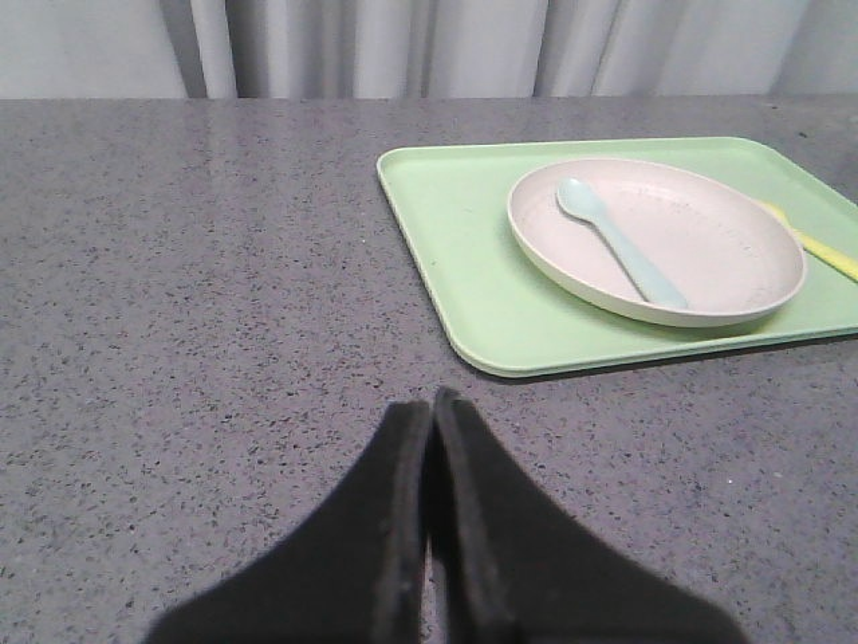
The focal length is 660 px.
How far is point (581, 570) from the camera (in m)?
0.067
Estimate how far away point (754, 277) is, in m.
0.443
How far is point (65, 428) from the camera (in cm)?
30.8
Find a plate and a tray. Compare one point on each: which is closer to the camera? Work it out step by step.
Plate: pixel (731, 258), depth ~ 46.4 cm
Tray: pixel (514, 325), depth ~ 39.3 cm
Compare the depths: 39.3 < 46.4
Closer: tray
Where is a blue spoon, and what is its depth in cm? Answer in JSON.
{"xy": [579, 201], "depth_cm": 49.4}
